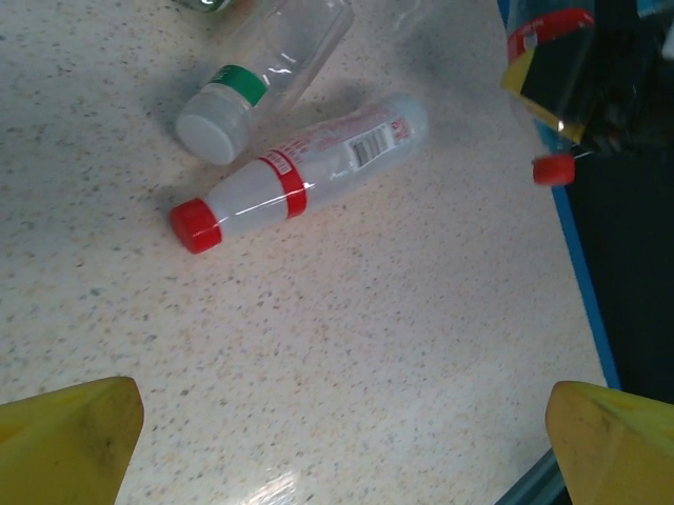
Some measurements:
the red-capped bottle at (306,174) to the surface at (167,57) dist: 12.3 centimeters
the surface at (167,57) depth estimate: 26.9 centimeters
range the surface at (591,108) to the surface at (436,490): 31.3 centimeters
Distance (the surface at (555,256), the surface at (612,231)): 11.8 centimeters
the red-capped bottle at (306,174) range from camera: 25.8 centimeters
